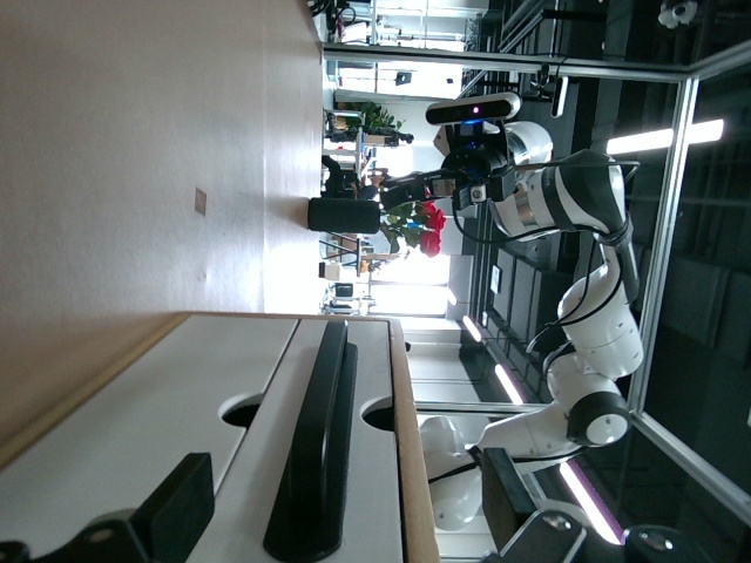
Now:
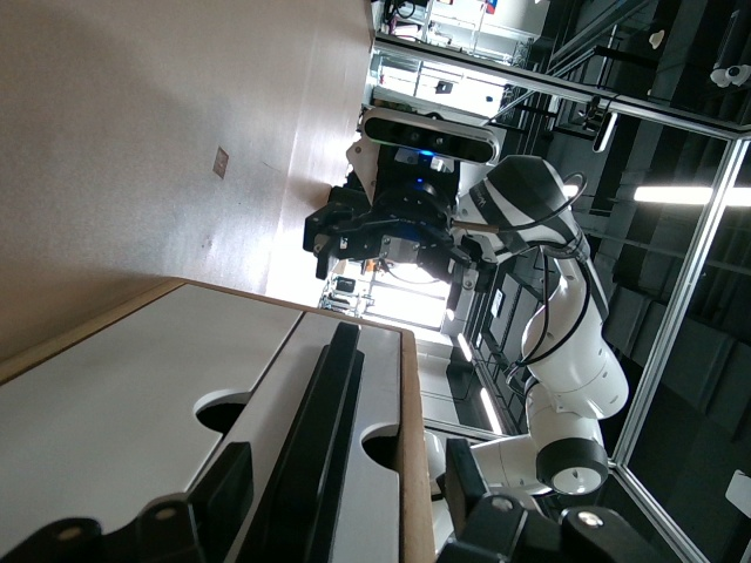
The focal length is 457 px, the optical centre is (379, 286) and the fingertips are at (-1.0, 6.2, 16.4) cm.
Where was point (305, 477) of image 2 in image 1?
[313, 444]
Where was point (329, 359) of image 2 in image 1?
[321, 354]
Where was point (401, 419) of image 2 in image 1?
[394, 391]
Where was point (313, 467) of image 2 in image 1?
[317, 432]
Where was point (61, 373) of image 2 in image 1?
[104, 406]
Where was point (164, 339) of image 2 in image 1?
[182, 364]
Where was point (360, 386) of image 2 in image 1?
[356, 372]
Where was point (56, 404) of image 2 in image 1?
[107, 429]
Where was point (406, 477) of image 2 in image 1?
[400, 433]
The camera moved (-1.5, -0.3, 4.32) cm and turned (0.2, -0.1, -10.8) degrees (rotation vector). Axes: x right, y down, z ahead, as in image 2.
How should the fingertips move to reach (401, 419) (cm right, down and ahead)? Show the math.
Match in image 1: (394, 391)
Lens distortion: small
Corrected for the turn = (394, 391) rotated by (-0.2, 0.1, 10.8) degrees = (375, 394)
Parallax in x = 375 − 401 = -26 px
Pixels from centre = 375 − 379 = -4 px
Depth = (focal length × move right − pixels from centre × move ahead) ÷ parallax = (457 × (-1.5) − (-4) × 4.32) ÷ (-26) = (-685.5 − (-17.28)) ÷ (-26) = -668.22 ÷ (-26) = 25.7 cm
Right of the camera = (x − centre x) × depth ÷ focal length = (401 − 379) × 25.7 ÷ 457 = 1.2 cm
Down from the camera = (y − centre y) × depth ÷ focal length = (419 − 286) × 25.7 ÷ 457 = 7.5 cm
From the fingertips = (right, down, depth) − fingertips = (1.2, 7.5, 25.7) − (-1.0, 6.2, 16.4) = (2.2, 1.3, 9.3) cm
Between the fingers? no
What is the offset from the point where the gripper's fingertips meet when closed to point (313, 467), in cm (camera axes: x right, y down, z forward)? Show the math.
Match in image 1: (317, 432)
Lens distortion: small
Corrected for the turn = (317, 432) rotated by (-0.2, 0.1, 10.8) degrees = (291, 420)
Parallax in y = 420 − 467 = -47 px
Pixels from centre = 420 − 286 = 134 px
Depth = (focal length × move down − pixels from centre × move ahead) ÷ parallax = (457 × (-0.3) − 134 × 4.32) ÷ (-47) = (-137.1 − 578.88) ÷ (-47) = -715.98 ÷ (-47) = 15.2 cm
Right of the camera = (x − centre x) × depth ÷ focal length = (313 − 379) × 15.2 ÷ 457 = -2.2 cm
Down from the camera = (y − centre y) × depth ÷ focal length = (467 − 286) × 15.2 ÷ 457 = 6.0 cm
From the fingertips = (right, down, depth) − fingertips = (-2.2, 6.0, 15.2) − (-1.0, 6.2, 16.4) = (-1.2, -0.2, -1.2) cm
Between the fingers? yes
